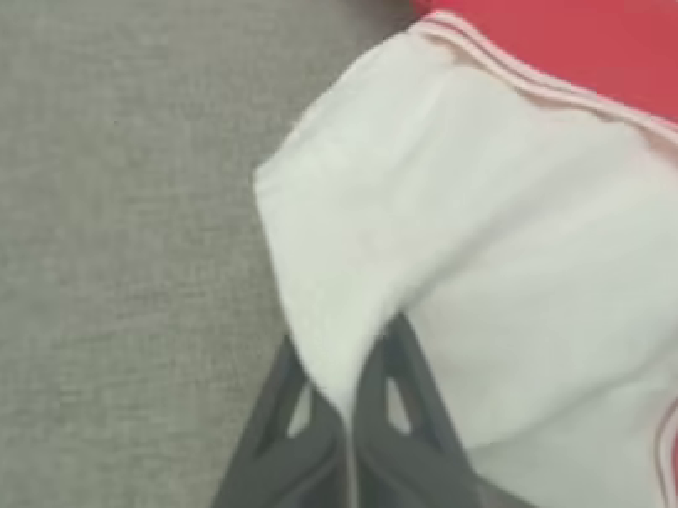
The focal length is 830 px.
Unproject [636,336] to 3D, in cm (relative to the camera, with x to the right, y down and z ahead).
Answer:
(5.1, 1.4, 13.7)

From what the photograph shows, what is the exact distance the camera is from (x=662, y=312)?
13.9cm

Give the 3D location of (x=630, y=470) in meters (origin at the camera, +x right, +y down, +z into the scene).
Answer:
(0.055, 0.041, 0.150)

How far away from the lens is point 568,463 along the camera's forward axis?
14.4 cm

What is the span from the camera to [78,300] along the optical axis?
0.209 metres

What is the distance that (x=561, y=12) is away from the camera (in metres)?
0.274

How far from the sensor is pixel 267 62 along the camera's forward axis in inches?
10.38

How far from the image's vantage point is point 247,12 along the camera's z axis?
27.8cm

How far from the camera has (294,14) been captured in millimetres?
279

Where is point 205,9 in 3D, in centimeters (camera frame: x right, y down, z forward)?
(-4.4, -8.2, 27.6)

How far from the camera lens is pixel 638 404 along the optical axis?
146mm

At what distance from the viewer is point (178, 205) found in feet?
0.749

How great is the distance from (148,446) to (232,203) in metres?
0.072
